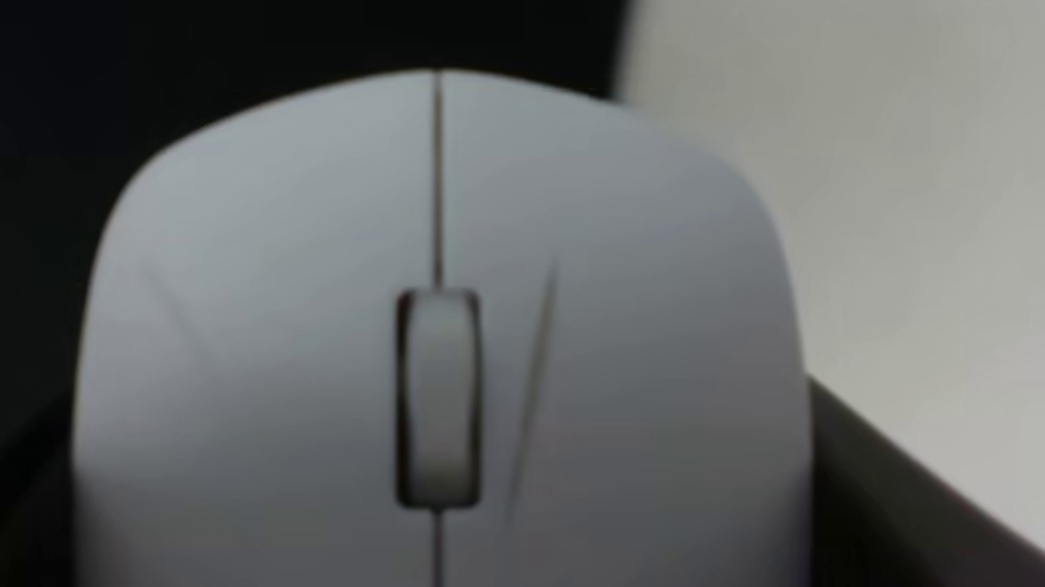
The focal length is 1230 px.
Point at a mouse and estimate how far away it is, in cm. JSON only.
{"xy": [440, 342], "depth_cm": 9.5}
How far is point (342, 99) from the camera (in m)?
0.099
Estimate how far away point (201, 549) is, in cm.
9.4
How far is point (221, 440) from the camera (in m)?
0.095
